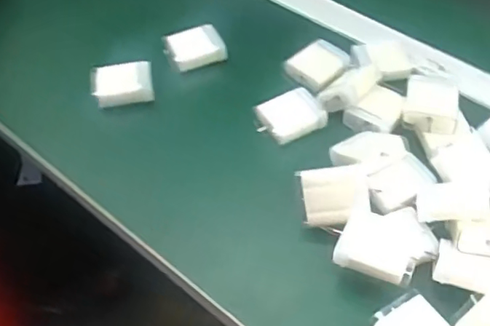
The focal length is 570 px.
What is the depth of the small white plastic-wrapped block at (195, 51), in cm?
52.3
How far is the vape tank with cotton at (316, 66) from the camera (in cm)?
51.2
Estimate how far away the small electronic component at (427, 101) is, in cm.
46.1
